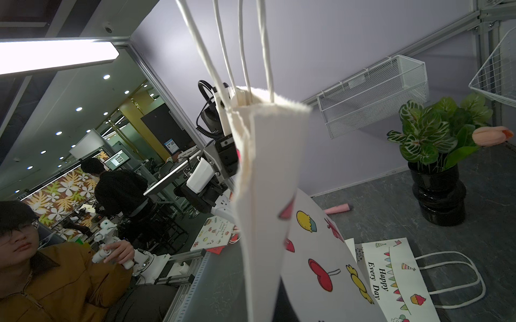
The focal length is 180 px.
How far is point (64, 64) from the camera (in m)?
0.505
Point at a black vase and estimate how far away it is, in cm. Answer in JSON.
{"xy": [438, 190], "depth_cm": 45.1}
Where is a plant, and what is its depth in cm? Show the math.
Pixel: (436, 142)
Endpoints: (437, 102), (445, 169)
Size in pixels = √((445 − 437)² + (169 − 102)²) = 67 px
Physical size ≈ 14.7 cm
Depth = focal length × physical size / size in pixels = 180 × 14.7 / 67 = 39.5 cm
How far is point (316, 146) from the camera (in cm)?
75.7
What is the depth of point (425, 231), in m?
0.504
